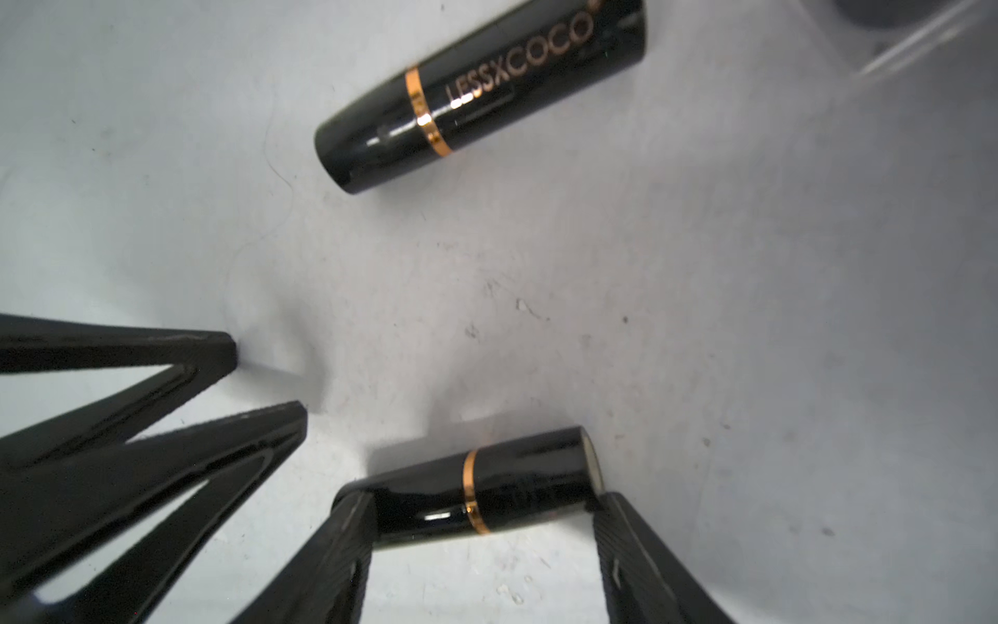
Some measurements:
gripper tip distance to the glossy black lipstick tube near x=552, y=46 - 0.11 m
